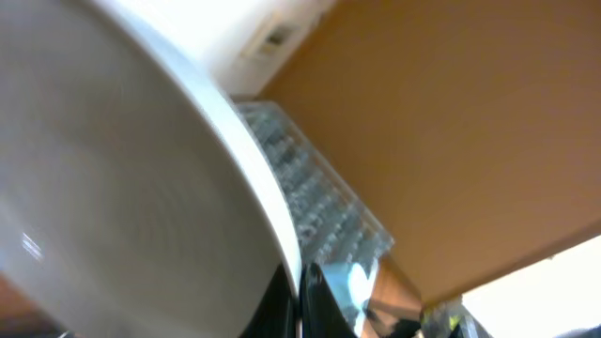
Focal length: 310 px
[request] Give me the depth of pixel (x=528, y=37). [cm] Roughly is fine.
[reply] 68 centimeters
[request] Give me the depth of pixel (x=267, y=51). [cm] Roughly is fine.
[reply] 82 centimeters
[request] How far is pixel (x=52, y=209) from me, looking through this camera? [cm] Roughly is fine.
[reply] 14 centimeters
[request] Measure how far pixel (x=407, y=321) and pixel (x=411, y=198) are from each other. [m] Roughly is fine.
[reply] 0.52 meters
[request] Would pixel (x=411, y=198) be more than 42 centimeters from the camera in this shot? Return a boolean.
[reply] true
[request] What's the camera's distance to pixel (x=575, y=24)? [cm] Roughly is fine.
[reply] 64 centimeters
